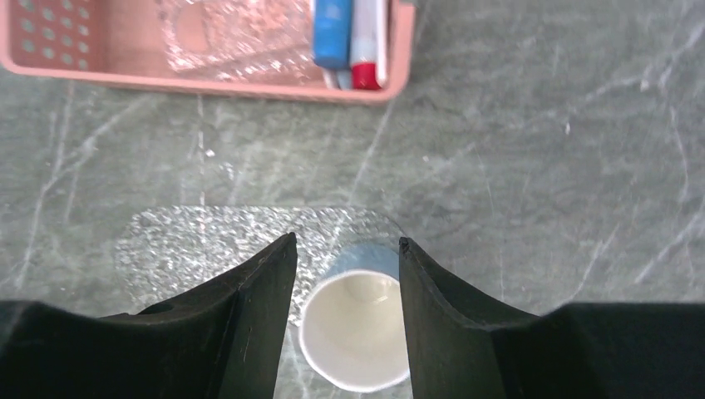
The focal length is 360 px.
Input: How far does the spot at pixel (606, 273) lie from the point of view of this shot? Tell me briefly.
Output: Close to 33.1 centimetres.
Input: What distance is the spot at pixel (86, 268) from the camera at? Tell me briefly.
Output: About 35.9 centimetres from the camera.
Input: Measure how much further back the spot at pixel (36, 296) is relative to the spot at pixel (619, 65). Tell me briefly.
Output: Something like 4.9 centimetres.
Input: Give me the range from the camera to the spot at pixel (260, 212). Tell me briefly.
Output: 34.3 centimetres, roughly.
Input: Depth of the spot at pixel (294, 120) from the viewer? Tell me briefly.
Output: 33.4 centimetres, roughly.
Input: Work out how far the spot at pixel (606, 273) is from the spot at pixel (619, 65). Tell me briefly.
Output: roughly 18.8 centimetres
